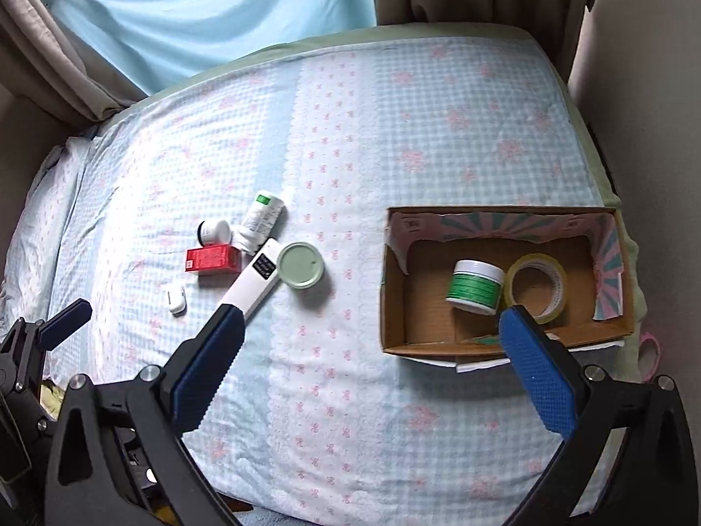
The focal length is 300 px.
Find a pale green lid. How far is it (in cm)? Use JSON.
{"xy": [301, 265], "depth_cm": 42.8}
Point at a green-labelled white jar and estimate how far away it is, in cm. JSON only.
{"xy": [475, 285], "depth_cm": 34.3}
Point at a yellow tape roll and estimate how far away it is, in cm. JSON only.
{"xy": [537, 288], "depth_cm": 38.3}
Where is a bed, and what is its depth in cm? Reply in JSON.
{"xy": [419, 123], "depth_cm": 52.2}
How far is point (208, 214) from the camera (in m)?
0.54
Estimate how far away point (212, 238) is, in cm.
47.1
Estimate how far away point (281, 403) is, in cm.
38.9
